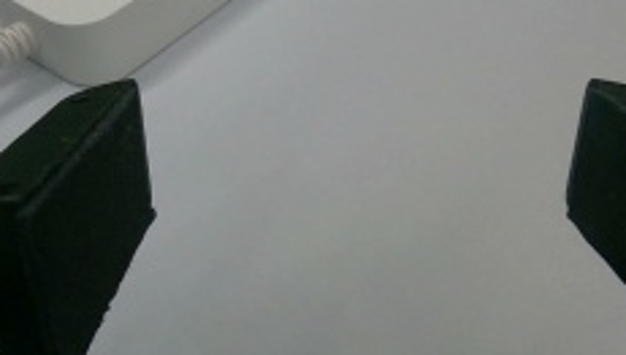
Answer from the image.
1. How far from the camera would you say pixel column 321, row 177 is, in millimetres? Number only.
212
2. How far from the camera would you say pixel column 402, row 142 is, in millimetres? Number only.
222
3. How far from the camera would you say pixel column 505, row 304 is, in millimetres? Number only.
181
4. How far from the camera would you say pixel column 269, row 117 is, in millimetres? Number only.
230
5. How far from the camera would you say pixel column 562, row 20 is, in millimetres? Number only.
269
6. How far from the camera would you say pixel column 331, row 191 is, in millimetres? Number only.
209
